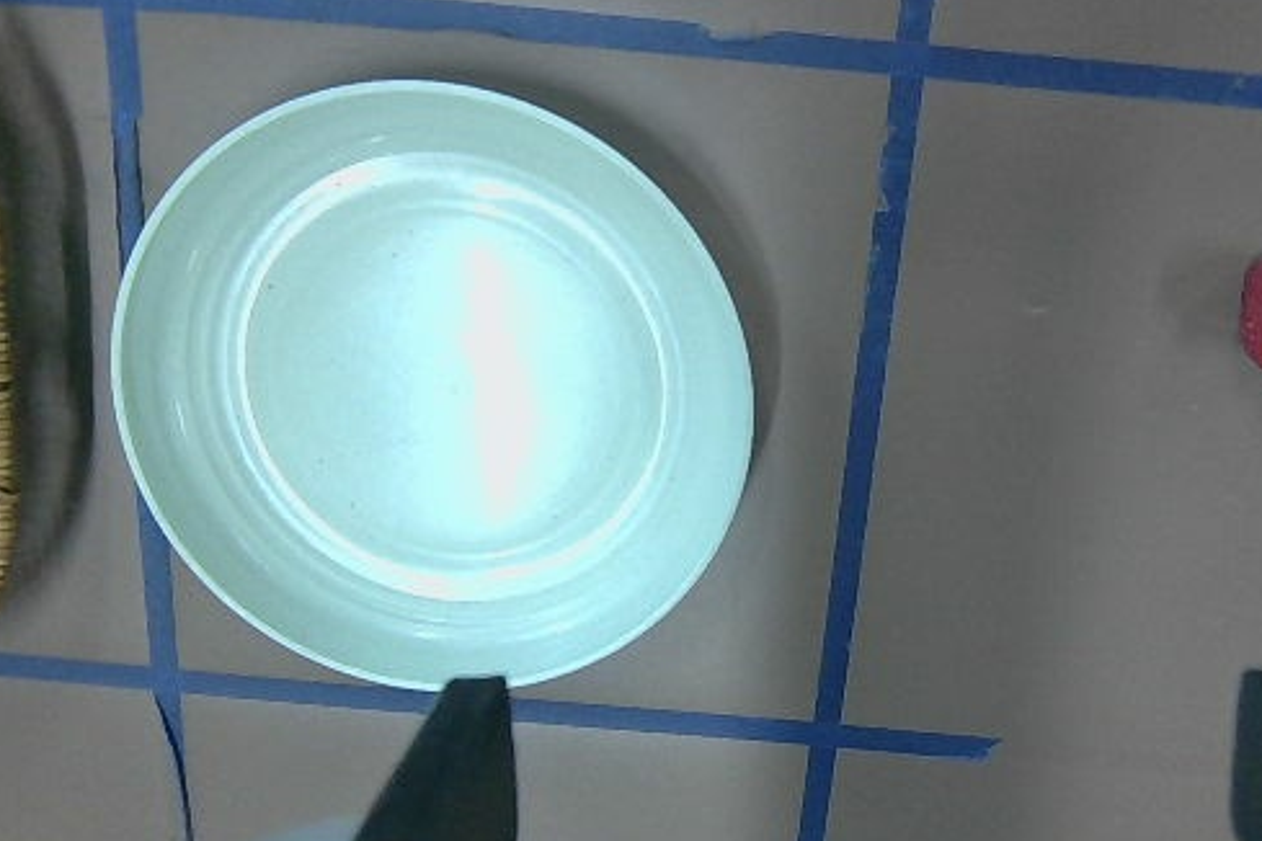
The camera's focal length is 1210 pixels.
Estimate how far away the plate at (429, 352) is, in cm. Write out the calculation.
Physical span ≈ 19.6 cm
Edge pixels: (114, 399), (748, 367)
Span in the image = √((748 − 114)² + (399 − 367)²) = 635 px
Depth = focal length × physical span / span in the image = 1210 × 19.6 / 635 = 37.3 cm
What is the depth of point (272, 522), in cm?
40.2
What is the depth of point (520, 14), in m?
0.361
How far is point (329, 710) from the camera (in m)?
0.437
